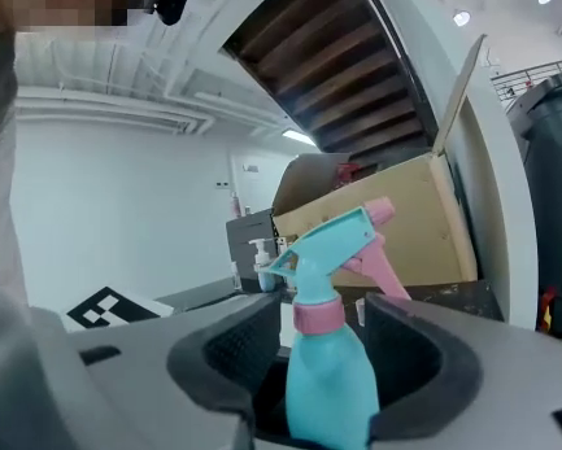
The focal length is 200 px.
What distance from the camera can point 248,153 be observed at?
10.068ft

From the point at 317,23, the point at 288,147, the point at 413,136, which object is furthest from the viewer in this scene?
the point at 288,147

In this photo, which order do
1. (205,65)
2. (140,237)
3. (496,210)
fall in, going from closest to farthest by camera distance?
(496,210) < (205,65) < (140,237)

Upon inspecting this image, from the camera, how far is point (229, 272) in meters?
2.665

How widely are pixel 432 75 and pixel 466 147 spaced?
526mm

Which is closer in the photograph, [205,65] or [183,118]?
[205,65]

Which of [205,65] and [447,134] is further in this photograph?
[205,65]

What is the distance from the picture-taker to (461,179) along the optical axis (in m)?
1.017

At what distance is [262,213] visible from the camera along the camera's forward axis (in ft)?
3.546

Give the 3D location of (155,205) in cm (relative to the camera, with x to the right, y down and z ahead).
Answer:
(-148.3, -19.6, 218.5)

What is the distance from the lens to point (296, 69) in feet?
5.026

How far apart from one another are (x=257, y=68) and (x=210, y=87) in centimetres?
74.3

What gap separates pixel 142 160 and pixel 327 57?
7.537ft

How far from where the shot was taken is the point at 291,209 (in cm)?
73.0

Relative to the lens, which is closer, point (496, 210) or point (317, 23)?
point (496, 210)

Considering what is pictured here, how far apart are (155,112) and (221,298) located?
7.459ft

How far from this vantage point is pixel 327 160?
0.730m

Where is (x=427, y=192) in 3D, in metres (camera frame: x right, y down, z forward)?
(0.279, -0.058, 0.306)

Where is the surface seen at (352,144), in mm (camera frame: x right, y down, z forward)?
(846, -977, 2131)

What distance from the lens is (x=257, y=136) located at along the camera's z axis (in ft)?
10.469

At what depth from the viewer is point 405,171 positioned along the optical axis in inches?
12.69

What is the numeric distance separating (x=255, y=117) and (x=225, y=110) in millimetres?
456

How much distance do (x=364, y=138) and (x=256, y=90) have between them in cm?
139.1
